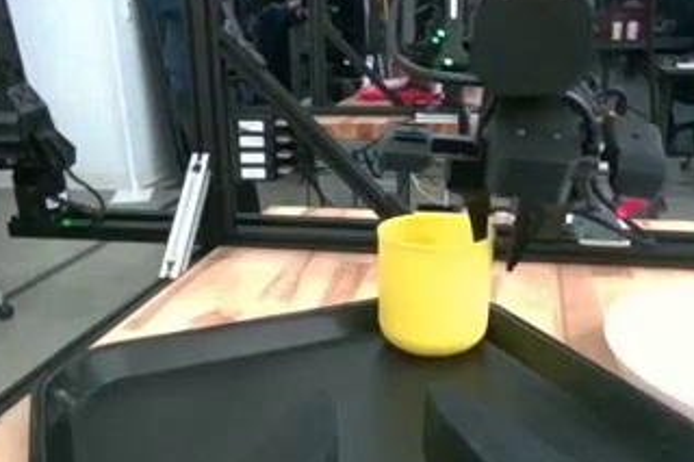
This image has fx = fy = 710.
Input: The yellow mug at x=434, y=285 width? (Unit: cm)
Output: 8.0 centimeters
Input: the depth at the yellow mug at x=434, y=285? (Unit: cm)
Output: 50.7 centimeters
